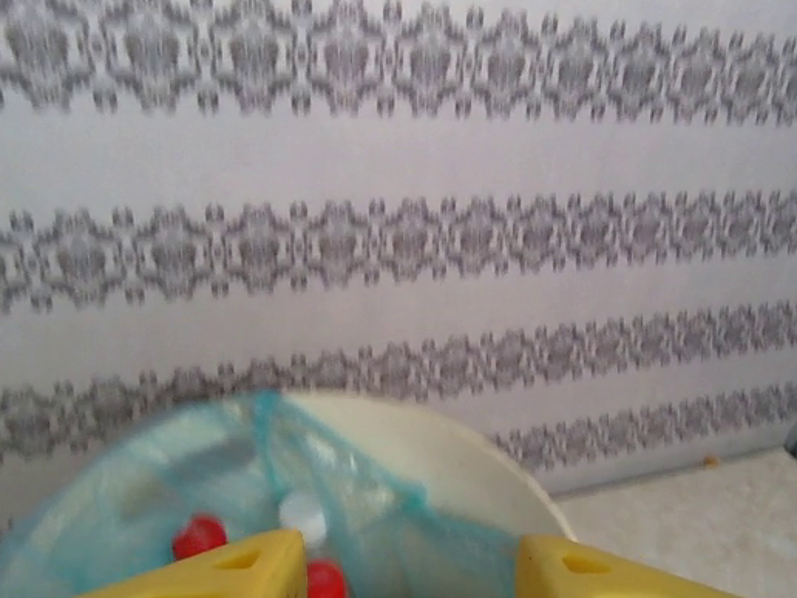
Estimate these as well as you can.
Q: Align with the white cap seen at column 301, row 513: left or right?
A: Left, I think.
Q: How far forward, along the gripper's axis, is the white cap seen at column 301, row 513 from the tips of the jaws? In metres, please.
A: Close to 0.224m.
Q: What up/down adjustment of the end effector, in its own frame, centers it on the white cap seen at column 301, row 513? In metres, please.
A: The gripper should go 0.192m down.
